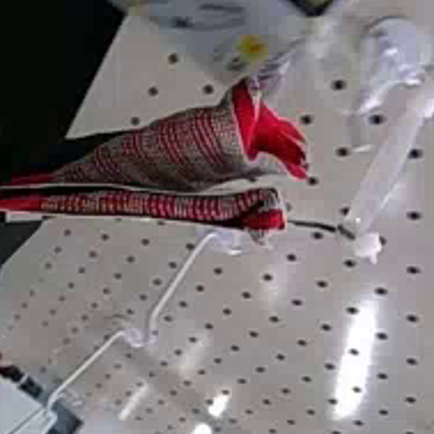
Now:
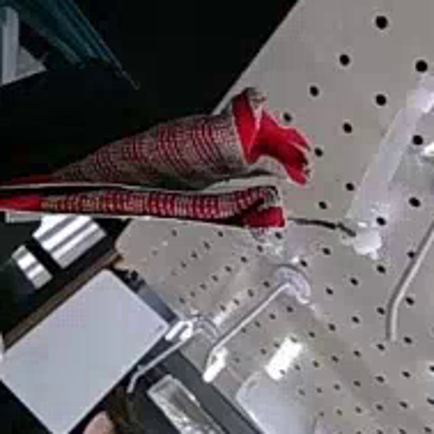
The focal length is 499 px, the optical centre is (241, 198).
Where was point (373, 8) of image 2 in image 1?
[128, 111]
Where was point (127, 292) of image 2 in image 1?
[9, 388]
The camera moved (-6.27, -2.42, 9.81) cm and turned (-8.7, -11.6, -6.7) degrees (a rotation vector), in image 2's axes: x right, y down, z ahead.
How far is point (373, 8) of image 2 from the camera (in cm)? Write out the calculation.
Match in image 1: (128, 111)
Lens distortion: small
Without the rotation = (128, 111) rotated by (8.7, 11.6, 6.7) degrees = (244, 26)
Disparity in x = 244 - 373 = -129 px
Pixels from centre = 244 - 241 = 3 px
Depth = (focal length * move right - pixels from centre * move ahead) / disparity = (499 * (-6.27) - 3 * 9.81) / (-129) = (-3128.73 - 29.43) / (-129) = -3158.16 / (-129) = 24.5 cm
